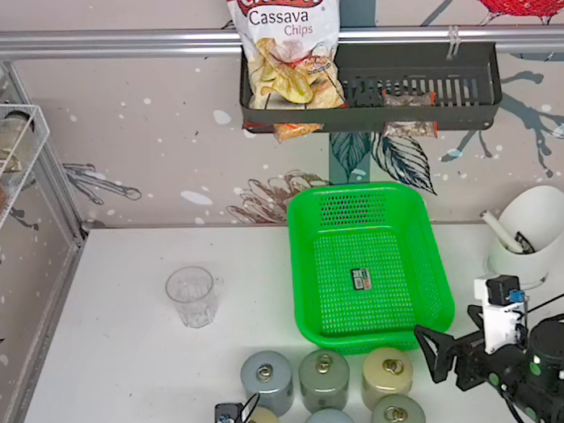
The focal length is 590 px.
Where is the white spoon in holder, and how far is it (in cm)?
(521, 241), 113.5 cm
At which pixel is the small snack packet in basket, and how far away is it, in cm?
(407, 127), 90.5 cm
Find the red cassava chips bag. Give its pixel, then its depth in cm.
(286, 6), 83.1 cm
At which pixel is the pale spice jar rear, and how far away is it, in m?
(11, 138), 0.861 m
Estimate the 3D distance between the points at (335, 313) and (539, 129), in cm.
53.2
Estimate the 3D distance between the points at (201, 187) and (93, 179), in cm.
21.6
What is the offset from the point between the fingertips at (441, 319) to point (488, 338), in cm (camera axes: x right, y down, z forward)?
3.7, 1.6, -10.0
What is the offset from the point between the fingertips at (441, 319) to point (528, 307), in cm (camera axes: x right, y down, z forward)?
7.2, -2.4, -13.6
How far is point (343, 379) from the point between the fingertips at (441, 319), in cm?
20.2
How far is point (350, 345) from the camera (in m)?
0.929
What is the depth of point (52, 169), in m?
1.137
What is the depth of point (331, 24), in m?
0.858
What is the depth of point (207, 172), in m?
1.187
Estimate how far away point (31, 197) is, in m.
1.129
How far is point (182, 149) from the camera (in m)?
1.136
